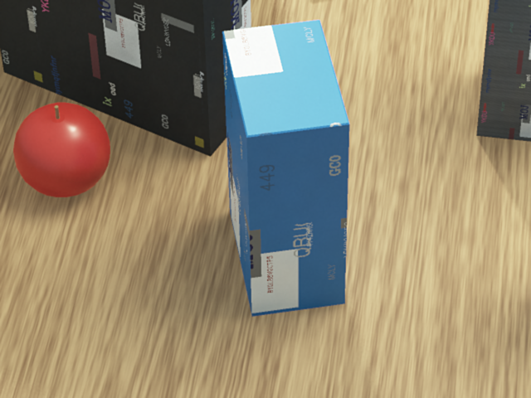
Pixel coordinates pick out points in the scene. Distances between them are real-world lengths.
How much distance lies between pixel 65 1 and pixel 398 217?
0.27 m

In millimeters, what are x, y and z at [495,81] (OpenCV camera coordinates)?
(154, -78, 1249)

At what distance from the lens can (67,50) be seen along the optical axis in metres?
1.28

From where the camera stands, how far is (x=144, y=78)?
1259 mm

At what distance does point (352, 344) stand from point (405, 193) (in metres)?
0.14

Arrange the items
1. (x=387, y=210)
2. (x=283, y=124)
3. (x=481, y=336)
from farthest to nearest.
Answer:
1. (x=387, y=210)
2. (x=481, y=336)
3. (x=283, y=124)

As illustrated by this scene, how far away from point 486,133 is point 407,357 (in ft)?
0.67

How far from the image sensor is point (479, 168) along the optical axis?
1.27 m

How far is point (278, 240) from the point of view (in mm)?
1132

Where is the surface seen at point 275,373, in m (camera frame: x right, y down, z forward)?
(0.006, 0.107, 1.149)

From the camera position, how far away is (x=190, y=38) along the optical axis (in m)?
1.21

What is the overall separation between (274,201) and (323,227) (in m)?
0.04

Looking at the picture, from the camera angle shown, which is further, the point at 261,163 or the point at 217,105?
the point at 217,105

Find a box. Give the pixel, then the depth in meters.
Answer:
[286,166], 1.087 meters

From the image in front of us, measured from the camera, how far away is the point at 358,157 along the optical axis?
1277 mm

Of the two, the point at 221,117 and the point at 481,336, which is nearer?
the point at 481,336

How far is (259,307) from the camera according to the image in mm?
1174

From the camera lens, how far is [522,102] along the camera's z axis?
1259 millimetres
